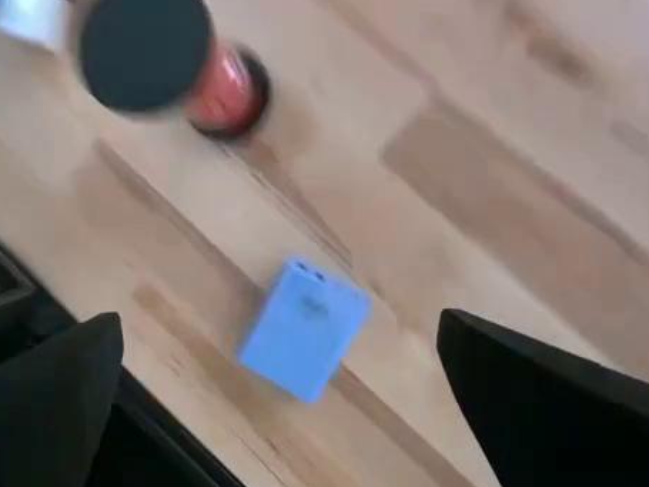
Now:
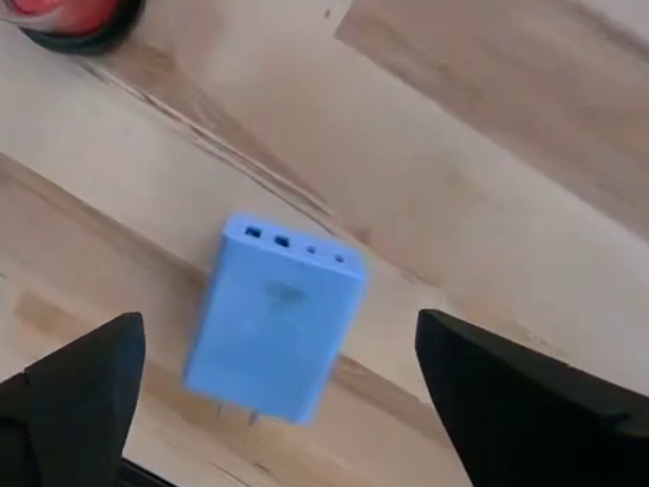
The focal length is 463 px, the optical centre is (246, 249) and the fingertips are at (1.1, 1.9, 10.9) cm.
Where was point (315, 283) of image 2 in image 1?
[335, 307]
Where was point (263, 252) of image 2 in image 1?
[306, 279]
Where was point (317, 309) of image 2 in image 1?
[332, 326]
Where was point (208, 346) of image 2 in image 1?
[258, 338]
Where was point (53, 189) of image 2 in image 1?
[181, 219]
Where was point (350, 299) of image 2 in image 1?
[355, 323]
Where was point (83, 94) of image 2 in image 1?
[216, 165]
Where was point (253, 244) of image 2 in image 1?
[301, 273]
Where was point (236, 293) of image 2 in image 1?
[283, 305]
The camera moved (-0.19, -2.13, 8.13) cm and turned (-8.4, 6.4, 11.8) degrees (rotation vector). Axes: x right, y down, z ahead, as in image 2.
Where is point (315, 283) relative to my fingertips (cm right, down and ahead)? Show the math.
Match in image 1: (335, 307)
Lens distortion: small
Corrected for the turn = (335, 307) rotated by (8.4, -6.4, -11.8) degrees = (285, 225)
Parallax in y = 225 - 283 = -58 px
Pixels from centre = 225 - 249 = -24 px
Depth = (focal length * move down - pixels from centre * move ahead) / parallax = (463 * (-2.13) - (-24) * 8.13) / (-58) = (-986.19 - (-195.12)) / (-58) = -791.07 / (-58) = 13.6 cm
Right of the camera = (x - centre x) * depth / focal length = (315 - 246) * 13.6 / 463 = 2.0 cm
Down from the camera = (y - centre y) * depth / focal length = (283 - 249) * 13.6 / 463 = 1.0 cm
From the fingertips = (right, down, depth) - fingertips = (2.0, 1.0, 13.6) - (1.1, 1.9, 10.9) = (0.9, -0.9, 2.7) cm
If I closed now, would that point be between the fingertips? no
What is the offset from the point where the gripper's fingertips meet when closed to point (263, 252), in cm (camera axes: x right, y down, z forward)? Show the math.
Match in image 1: (306, 279)
Lens distortion: small
Corrected for the turn = (306, 279) rotated by (8.4, -6.4, -11.8) degrees = (252, 204)
Parallax in y = 204 - 252 = -48 px
Pixels from centre = 204 - 249 = -45 px
Depth = (focal length * move down - pixels from centre * move ahead) / parallax = (463 * (-2.13) - (-45) * 8.13) / (-48) = (-986.19 - (-365.85)) / (-48) = -620.34 / (-48) = 12.9 cm
Right of the camera = (x - centre x) * depth / focal length = (263 - 246) * 12.9 / 463 = 0.5 cm
Down from the camera = (y - centre y) * depth / focal length = (252 - 249) * 12.9 / 463 = 0.1 cm
From the fingertips = (right, down, depth) - fingertips = (0.5, 0.1, 12.9) - (1.1, 1.9, 10.9) = (-0.6, -1.8, 2.0) cm
If I closed now, would that point be between the fingertips? no
